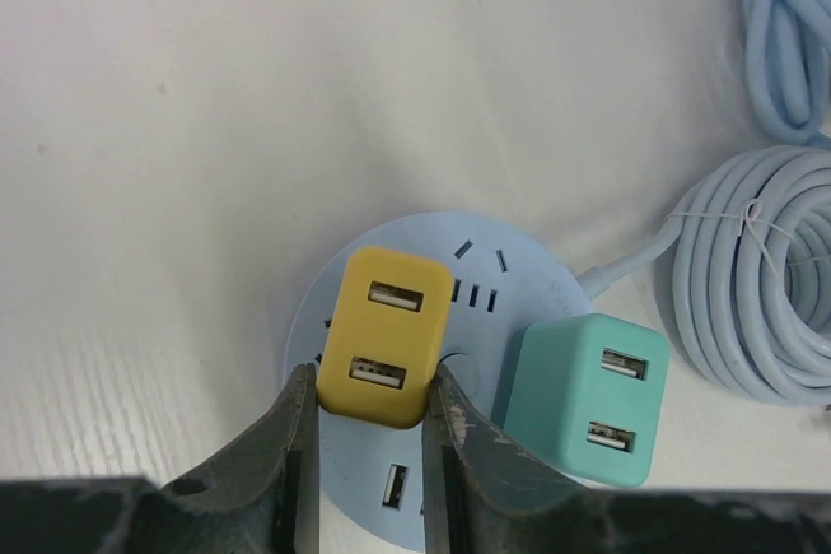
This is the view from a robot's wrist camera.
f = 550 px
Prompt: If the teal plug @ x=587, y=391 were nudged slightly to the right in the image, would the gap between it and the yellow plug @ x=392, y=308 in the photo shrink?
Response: No

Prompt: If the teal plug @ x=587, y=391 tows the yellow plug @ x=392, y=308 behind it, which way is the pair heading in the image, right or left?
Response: Right

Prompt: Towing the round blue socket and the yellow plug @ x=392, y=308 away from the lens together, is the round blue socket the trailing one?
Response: No

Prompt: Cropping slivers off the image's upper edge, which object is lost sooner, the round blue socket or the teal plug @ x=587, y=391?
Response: The round blue socket

